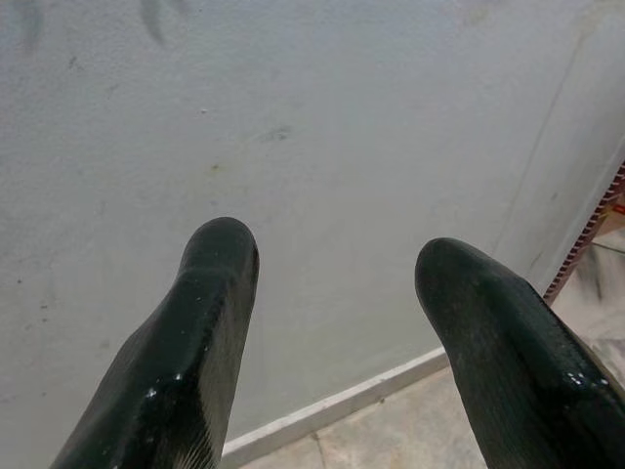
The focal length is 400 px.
(1) Compare point (259, 428) with point (81, 254): which one is closer to the camera?
Solution: point (81, 254)
(2) Camera distance of point (40, 338)? A rough figure will do.
Solution: around 44 centimeters
(3) How far apart are point (40, 338) and point (259, 428) in real space, point to point? A rough figure will do.
Solution: around 49 centimeters
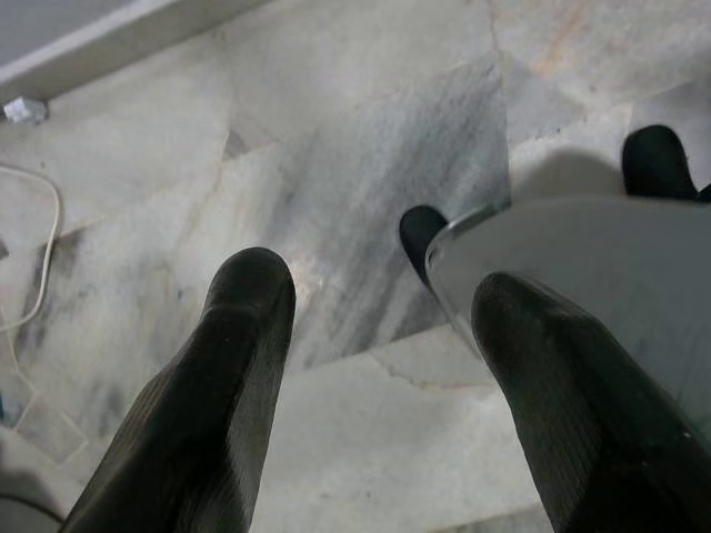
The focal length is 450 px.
(4) Compare point (17, 415) with point (210, 68): which one is closer to the camera?
Solution: point (210, 68)
(5) Camera distance of point (144, 291)? A rough figure will do.
Solution: around 68 centimeters
(6) How far apart are point (17, 415) and point (144, 291) in real space, point to point? A rough figure will do.
Solution: around 32 centimeters
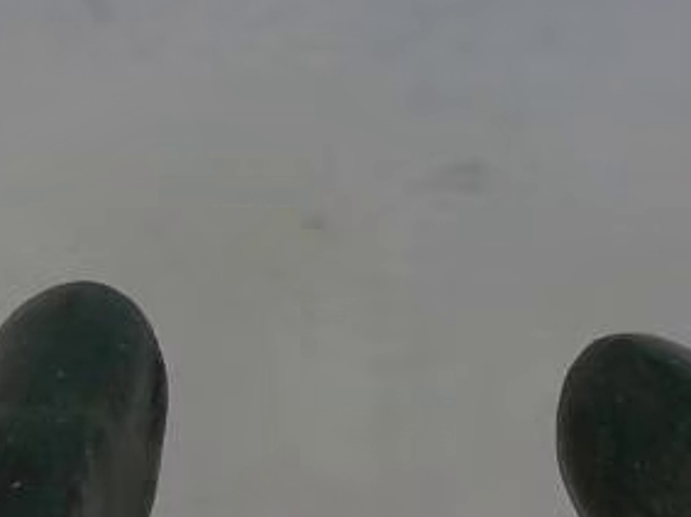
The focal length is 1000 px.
(7) Compare point (418, 40) with point (680, 471): which one is closer to the camera?
Solution: point (680, 471)
(8) Camera distance of point (672, 386)? A rough figure will do.
Solution: around 9 centimeters
(9) How far apart are point (672, 386) and point (511, 30) in real space, point to point? A rough figure will do.
Solution: around 43 centimeters
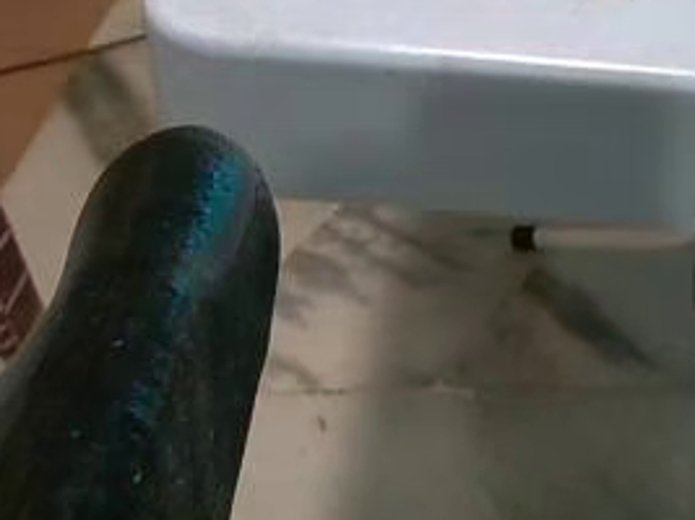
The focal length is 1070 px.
(10) Compare point (605, 378) with point (105, 393): which one is closer to the camera?
Solution: point (105, 393)
(11) Camera distance of point (238, 248)? A rough figure will do.
Solution: around 9 centimeters
(12) How far apart are point (545, 357) and point (238, 248) in real space, point to point? A rough figure will do.
Solution: around 98 centimeters
